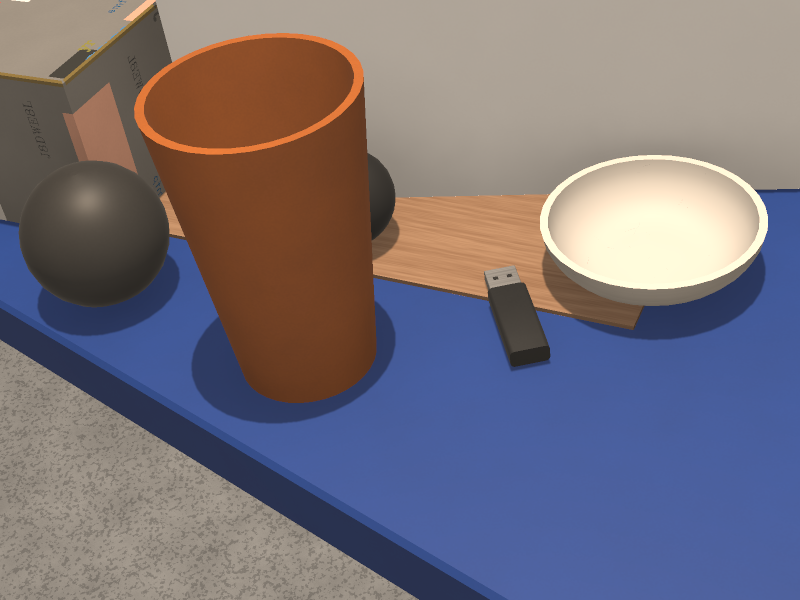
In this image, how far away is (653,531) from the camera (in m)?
0.367

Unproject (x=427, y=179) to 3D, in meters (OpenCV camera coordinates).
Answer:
(0.011, -0.050, 0.505)

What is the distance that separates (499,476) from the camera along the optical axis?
39.0 centimetres

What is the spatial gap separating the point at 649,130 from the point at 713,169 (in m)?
0.030

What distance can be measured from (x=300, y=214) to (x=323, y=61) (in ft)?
0.193

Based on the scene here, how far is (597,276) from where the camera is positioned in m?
0.423

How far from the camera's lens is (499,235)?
1.589 feet

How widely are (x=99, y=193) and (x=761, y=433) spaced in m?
0.248

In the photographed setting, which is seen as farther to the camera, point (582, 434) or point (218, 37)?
point (218, 37)

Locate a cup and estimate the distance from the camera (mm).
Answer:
(273, 202), 362 mm

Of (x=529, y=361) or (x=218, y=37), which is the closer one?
(x=529, y=361)

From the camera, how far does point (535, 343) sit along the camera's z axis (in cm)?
42.3

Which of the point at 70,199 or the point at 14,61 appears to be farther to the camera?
the point at 14,61

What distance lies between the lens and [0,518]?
4.603ft

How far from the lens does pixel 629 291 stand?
418 millimetres

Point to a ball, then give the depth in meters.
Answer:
(94, 233), 0.444 meters

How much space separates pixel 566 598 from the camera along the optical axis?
1.155 ft

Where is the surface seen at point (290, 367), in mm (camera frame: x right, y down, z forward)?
(-37, 23, 414)

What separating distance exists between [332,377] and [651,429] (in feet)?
0.359
